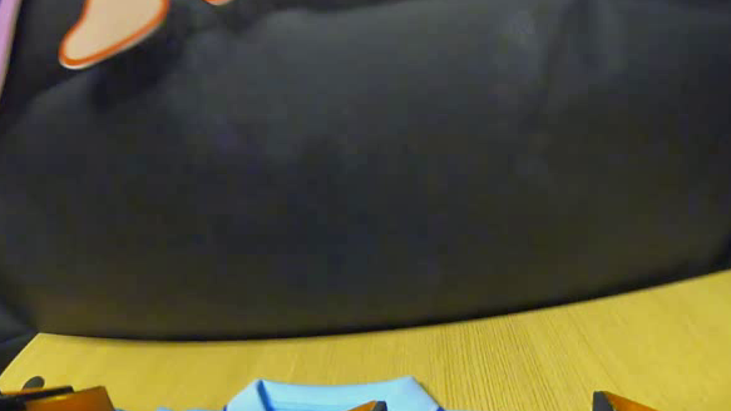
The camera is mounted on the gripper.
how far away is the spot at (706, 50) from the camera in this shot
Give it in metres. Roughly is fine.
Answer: 0.23 m
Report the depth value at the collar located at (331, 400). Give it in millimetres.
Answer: 279 mm
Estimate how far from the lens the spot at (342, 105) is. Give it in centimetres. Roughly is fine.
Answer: 28 cm
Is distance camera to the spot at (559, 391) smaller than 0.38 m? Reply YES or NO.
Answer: YES
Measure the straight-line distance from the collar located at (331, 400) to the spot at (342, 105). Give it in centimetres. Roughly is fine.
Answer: 25 cm
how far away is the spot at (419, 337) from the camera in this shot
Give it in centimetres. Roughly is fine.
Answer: 34 cm
